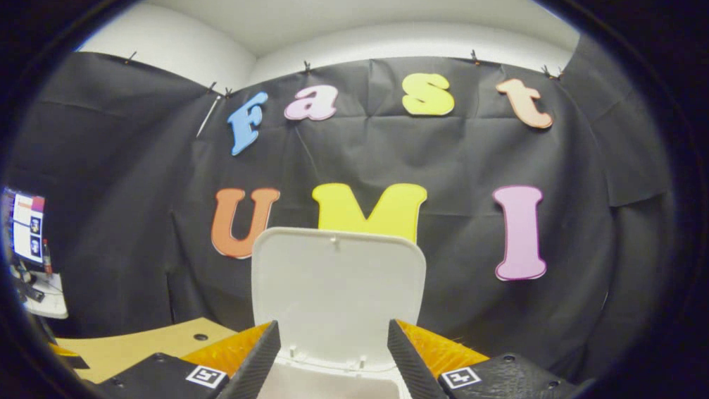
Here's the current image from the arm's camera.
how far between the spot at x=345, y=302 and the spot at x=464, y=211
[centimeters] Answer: About 48.9 cm.
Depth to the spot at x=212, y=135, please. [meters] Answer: The depth is 1.011 m.
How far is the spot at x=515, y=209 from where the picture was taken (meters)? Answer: Somewhere near 0.516 m.
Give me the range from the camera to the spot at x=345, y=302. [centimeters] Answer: 21.9 cm or so.
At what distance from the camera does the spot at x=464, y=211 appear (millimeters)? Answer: Close to 577 mm.
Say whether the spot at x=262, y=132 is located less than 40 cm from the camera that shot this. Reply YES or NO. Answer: NO.
